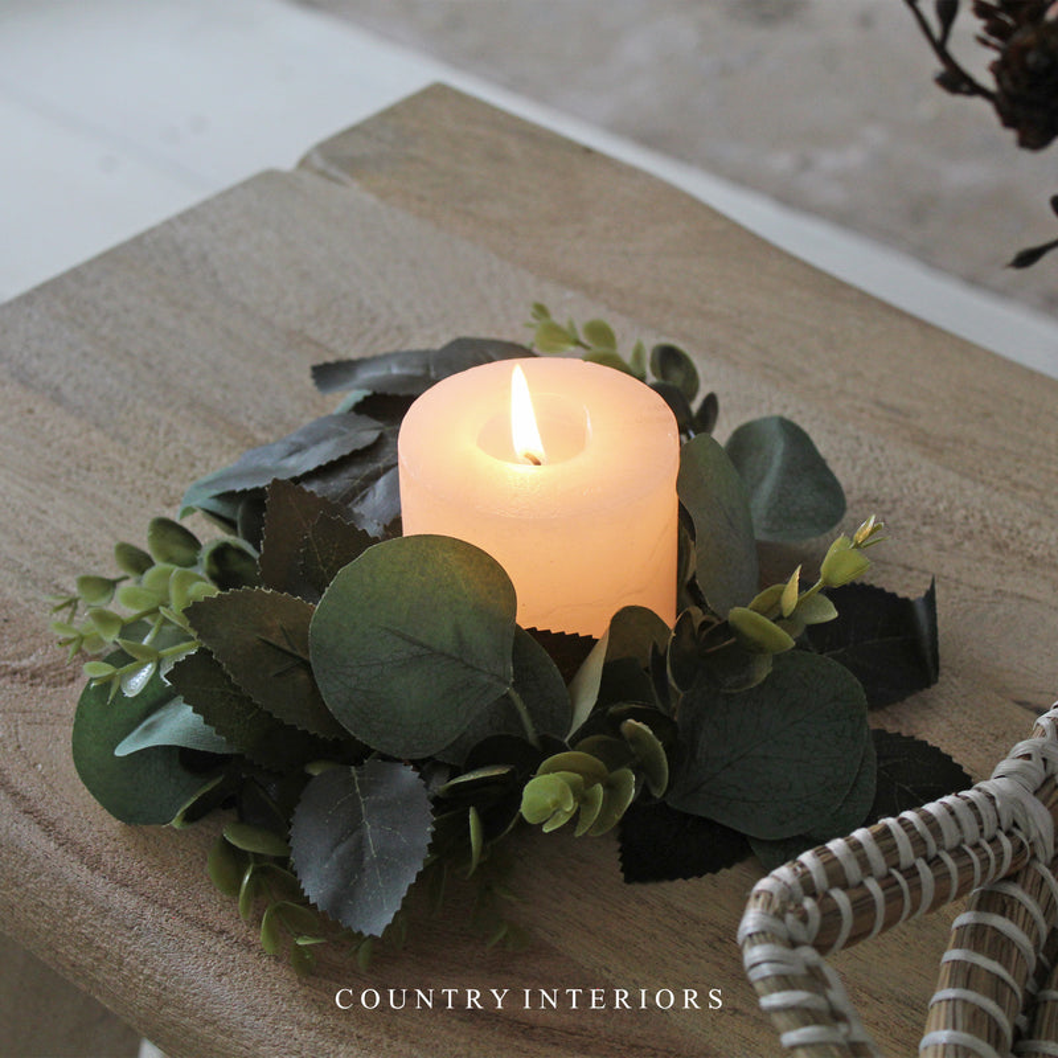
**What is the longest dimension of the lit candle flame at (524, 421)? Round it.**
1 in

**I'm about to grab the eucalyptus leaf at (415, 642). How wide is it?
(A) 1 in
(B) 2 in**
B

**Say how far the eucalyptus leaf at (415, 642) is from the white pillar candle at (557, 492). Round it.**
2 in

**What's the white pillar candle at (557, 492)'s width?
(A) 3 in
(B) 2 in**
A

